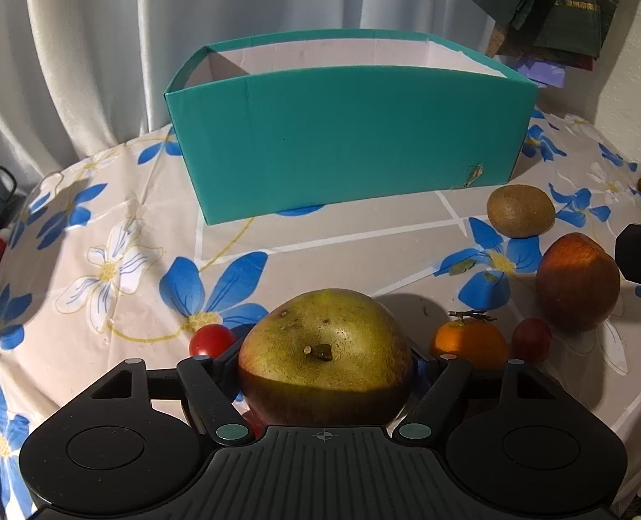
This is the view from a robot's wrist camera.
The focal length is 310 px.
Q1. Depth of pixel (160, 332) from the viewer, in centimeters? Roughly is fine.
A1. around 17 centimeters

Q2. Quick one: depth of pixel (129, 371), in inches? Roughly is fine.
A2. around 3 inches

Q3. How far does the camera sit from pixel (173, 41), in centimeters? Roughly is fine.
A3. around 29 centimeters

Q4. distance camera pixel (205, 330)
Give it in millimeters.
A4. around 149 millimeters

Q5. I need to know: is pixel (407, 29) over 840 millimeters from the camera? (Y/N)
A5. N

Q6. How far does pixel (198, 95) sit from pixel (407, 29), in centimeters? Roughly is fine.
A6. around 46 centimeters

